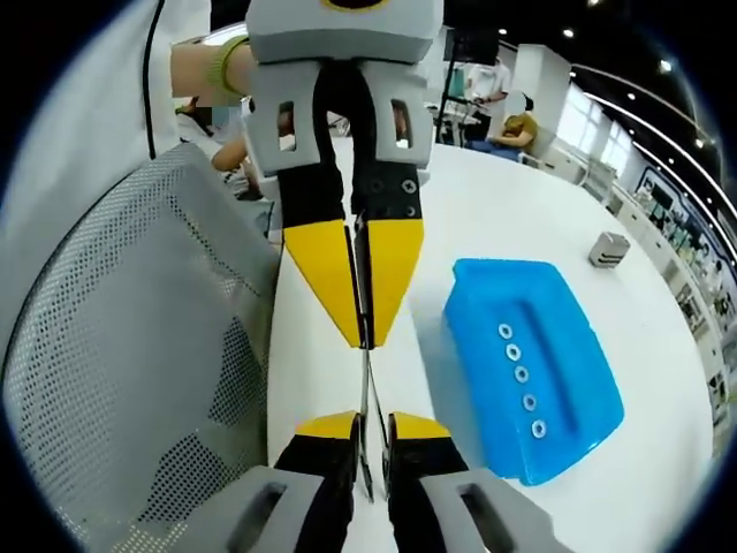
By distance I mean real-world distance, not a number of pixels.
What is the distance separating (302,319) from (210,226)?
0.364ft

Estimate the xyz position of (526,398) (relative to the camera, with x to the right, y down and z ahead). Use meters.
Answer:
(0.125, 0.084, 0.154)

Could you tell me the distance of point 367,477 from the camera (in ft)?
0.387

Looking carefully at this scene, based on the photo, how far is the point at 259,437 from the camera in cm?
14.3

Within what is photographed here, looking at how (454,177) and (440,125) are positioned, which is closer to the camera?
(454,177)

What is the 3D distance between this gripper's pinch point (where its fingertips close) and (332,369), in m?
0.057

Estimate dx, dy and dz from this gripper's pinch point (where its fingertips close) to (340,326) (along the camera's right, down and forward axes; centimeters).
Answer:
(-1.5, -5.1, -4.2)

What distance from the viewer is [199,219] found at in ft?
0.484

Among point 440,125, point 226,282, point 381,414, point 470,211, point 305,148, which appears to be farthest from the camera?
point 440,125

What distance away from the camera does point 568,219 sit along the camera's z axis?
40.8 centimetres

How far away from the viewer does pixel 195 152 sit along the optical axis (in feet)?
0.456

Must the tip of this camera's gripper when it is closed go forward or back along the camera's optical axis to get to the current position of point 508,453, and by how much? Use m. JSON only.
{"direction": "back", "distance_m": 0.023}

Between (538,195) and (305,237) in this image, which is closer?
(305,237)

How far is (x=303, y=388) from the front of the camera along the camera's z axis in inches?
6.27

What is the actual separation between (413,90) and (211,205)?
6.84 inches

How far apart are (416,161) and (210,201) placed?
6.78 inches

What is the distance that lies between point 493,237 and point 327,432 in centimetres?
31.7

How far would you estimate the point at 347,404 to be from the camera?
15.5cm

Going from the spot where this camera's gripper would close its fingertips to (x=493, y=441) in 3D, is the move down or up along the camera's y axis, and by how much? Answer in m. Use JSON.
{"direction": "down", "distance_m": 0.033}

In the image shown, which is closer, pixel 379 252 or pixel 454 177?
pixel 379 252

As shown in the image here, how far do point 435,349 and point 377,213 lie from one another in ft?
0.457

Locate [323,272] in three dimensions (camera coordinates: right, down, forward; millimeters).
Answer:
(-16, -7, 78)

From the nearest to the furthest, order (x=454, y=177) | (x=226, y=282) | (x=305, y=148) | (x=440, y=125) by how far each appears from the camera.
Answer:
(x=305, y=148) → (x=226, y=282) → (x=454, y=177) → (x=440, y=125)

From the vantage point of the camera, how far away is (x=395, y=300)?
3.35 inches

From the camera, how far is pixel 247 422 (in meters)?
0.144

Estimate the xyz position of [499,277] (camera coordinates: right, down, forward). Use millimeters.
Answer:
(111, -15, 191)

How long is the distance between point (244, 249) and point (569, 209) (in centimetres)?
71.8
